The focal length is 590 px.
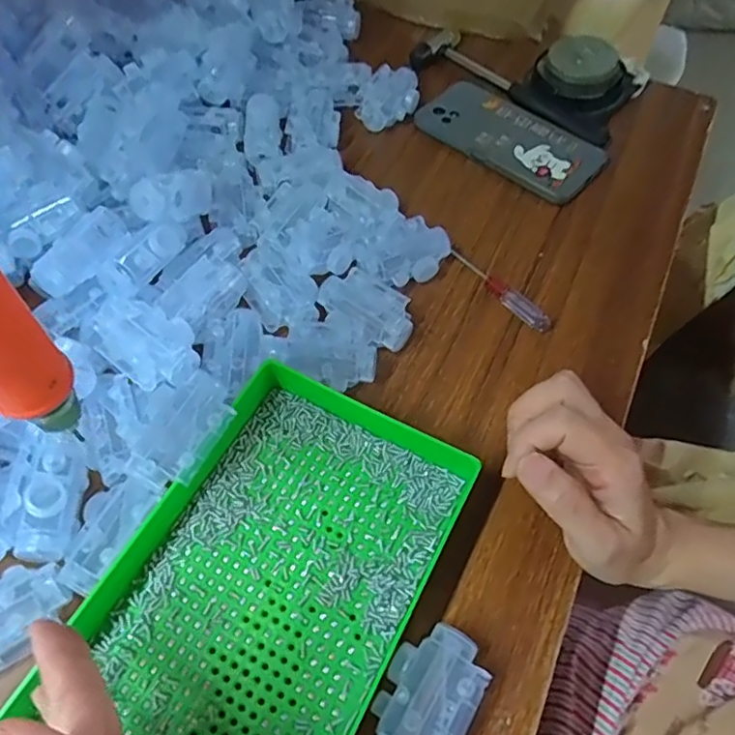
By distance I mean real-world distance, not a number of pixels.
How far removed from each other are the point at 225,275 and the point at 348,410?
13.5 cm

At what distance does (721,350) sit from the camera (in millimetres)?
1106

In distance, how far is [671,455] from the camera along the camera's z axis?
21.85 inches

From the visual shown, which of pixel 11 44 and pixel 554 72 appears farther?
pixel 554 72

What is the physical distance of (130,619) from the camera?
1.041 ft

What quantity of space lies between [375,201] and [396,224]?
0.03 metres

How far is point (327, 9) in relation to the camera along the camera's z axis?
59.2 cm

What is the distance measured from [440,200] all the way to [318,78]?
0.16m

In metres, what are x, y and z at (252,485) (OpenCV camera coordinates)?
(-0.069, 0.071, 0.357)

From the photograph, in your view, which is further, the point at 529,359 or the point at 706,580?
the point at 529,359

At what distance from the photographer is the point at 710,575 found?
1.075ft

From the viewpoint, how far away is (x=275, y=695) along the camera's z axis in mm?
302

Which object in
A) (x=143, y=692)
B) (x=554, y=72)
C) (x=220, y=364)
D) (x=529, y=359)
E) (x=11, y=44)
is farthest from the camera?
(x=554, y=72)

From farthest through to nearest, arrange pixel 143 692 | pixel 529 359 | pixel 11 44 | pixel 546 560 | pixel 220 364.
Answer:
1. pixel 11 44
2. pixel 529 359
3. pixel 220 364
4. pixel 546 560
5. pixel 143 692

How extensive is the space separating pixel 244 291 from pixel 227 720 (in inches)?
10.39

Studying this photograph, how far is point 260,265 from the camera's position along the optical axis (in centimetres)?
42.5

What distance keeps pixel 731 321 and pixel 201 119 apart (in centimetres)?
93.9

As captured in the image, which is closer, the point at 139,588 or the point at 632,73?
the point at 139,588

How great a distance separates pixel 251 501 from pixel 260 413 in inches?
2.31

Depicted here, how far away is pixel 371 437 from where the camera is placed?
372 millimetres

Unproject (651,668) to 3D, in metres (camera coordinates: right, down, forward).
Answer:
(0.202, 0.215, 0.423)

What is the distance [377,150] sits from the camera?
21.28 inches

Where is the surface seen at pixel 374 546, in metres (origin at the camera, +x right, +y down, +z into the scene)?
(0.004, 0.103, 0.340)
